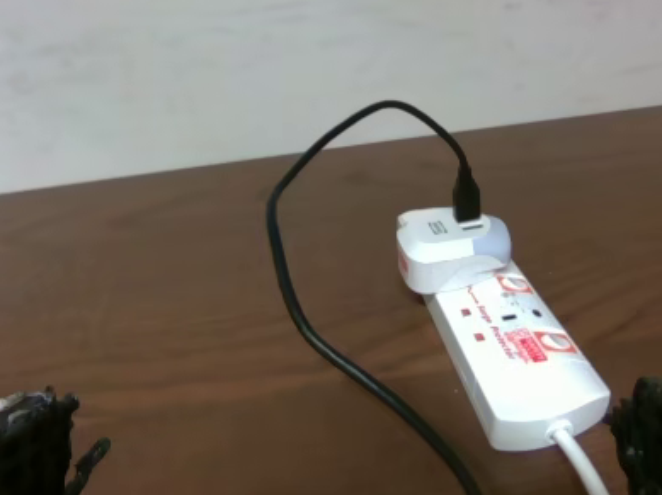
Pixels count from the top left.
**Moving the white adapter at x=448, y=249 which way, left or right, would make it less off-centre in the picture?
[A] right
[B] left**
[B]

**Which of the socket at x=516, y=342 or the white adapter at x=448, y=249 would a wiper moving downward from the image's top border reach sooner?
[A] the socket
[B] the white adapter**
[B]

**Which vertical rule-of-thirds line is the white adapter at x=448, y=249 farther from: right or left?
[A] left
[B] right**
[A]

